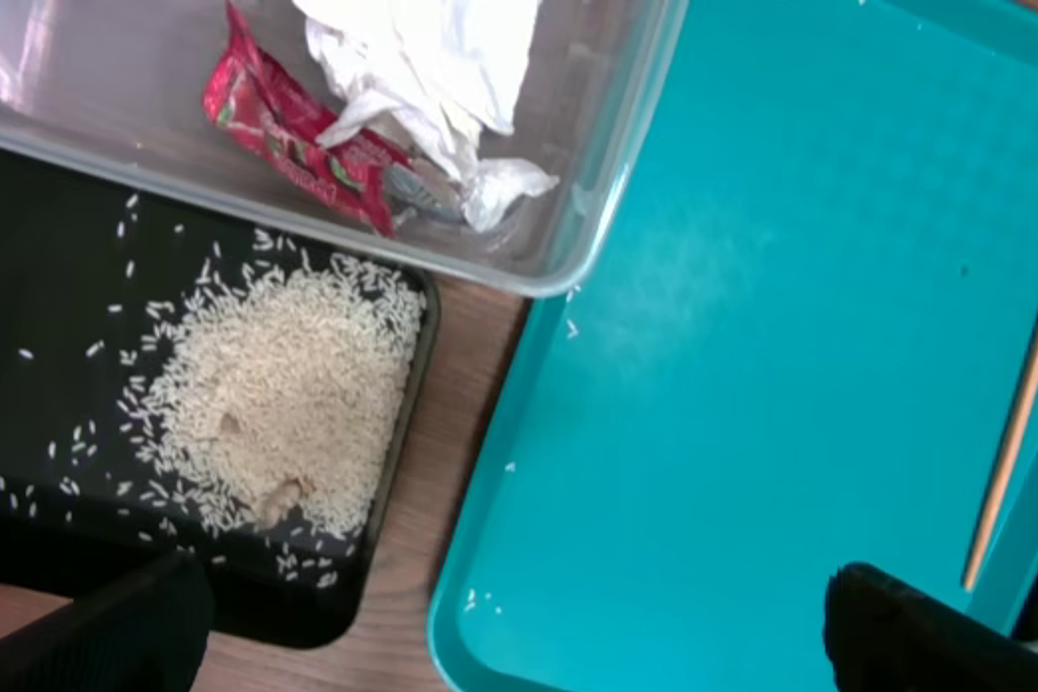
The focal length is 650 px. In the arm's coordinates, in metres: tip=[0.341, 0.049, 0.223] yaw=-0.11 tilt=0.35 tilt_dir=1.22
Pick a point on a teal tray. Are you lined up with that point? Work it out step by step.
Teal tray: pixel (742, 440)
Spot straight below the gripper: (482, 375)
Gap right in the image ≈ 0.135 m
Gap up in the image ≈ -0.034 m
Image right, in the arm's axes = (cos(yaw), sin(yaw)) = (cos(-0.11), sin(-0.11)) = (0.994, -0.110)
Image up, in the arm's axes = (-sin(yaw), cos(yaw)) = (0.110, 0.994)
Move = gap right · image right + gap up · image up = 0.135 · (0.994, -0.110) + (-0.034) · (0.110, 0.994) = (0.130, -0.049) m
New position = tip + move = (0.341, 0.049) + (0.130, -0.049) = (0.471, 0.000) m
Length of the move = √(0.130² + (-0.049)²) = 0.139 m
Lined up (within 0.02 m)? 0.139 ≥ 0.02, so no
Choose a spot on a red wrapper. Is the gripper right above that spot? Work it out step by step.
Red wrapper: pixel (261, 106)
Spot straight below the gripper: (482, 375)
Gap right in the image ≈ -0.088 m
Gap up in the image ≈ 0.113 m
Image right, in the arm's axes = (cos(yaw), sin(yaw)) = (cos(-0.11), sin(-0.11)) = (0.994, -0.110)
Image up, in the arm's axes = (-sin(yaw), cos(yaw)) = (0.110, 0.994)
Move = gap right · image right + gap up · image up = -0.088 · (0.994, -0.110) + 0.113 · (0.110, 0.994) = (-0.075, 0.122) m
New position = tip + move = (0.341, 0.049) + (-0.075, 0.122) = (0.266, 0.171) m
Length of the move = √((-0.075)² + 0.122²) = 0.143 m
Lined up (within 0.02 m)? 0.143 ≥ 0.02, so no
